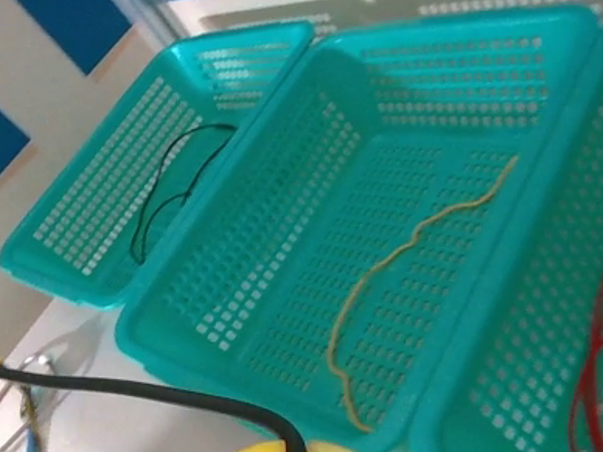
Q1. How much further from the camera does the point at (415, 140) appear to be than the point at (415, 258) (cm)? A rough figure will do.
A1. 9 centimeters

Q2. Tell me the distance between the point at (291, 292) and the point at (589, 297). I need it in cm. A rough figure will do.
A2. 25 centimeters

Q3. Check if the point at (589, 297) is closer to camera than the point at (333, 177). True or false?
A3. true

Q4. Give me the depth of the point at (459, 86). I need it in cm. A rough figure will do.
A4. 52 centimeters

